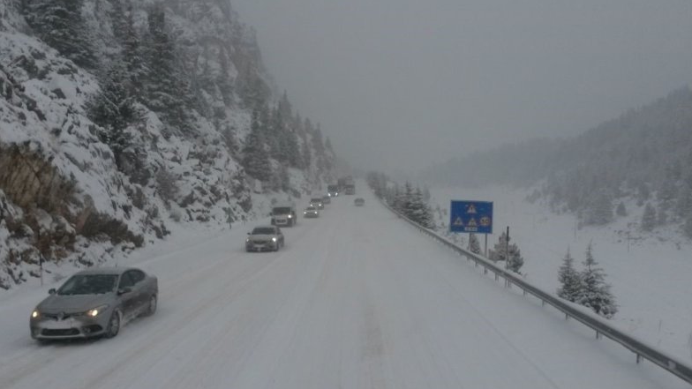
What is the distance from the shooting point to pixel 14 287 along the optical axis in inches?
592

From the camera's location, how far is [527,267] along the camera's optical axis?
69594mm

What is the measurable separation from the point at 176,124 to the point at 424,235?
2476 cm

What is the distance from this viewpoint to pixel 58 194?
18830 mm

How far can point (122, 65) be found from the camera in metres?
40.4

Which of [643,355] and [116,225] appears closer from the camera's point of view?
[643,355]

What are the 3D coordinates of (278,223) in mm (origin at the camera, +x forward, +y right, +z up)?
(43208, -5712, -2484)

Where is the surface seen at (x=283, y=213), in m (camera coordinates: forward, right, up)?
(43.56, -5.30, -1.60)

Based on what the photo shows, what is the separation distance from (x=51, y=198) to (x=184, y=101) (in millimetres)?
31199

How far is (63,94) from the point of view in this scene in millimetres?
26651

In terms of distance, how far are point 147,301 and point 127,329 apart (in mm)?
1223

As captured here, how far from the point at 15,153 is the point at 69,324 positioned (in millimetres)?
10104

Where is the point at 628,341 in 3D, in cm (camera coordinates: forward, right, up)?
(831, 467, -244)

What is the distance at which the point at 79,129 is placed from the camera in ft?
78.3

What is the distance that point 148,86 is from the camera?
4522 centimetres

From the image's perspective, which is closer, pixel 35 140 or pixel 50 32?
pixel 35 140

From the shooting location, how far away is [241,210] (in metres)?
49.1

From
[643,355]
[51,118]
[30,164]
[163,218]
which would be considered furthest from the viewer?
[163,218]

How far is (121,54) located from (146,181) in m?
20.1

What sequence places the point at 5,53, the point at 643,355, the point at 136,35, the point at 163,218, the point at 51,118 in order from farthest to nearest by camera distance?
the point at 136,35, the point at 163,218, the point at 5,53, the point at 51,118, the point at 643,355

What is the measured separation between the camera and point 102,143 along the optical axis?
26027 mm

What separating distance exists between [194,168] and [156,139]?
4.43 meters

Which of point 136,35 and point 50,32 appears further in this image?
point 136,35
